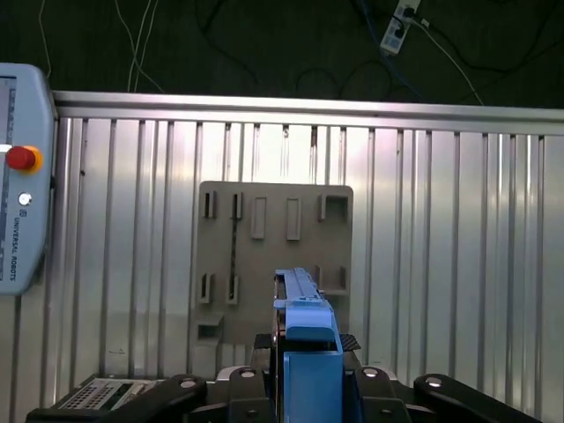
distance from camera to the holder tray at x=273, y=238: 47.1 cm
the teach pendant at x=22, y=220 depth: 44.1 cm
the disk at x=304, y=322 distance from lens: 12.9 cm
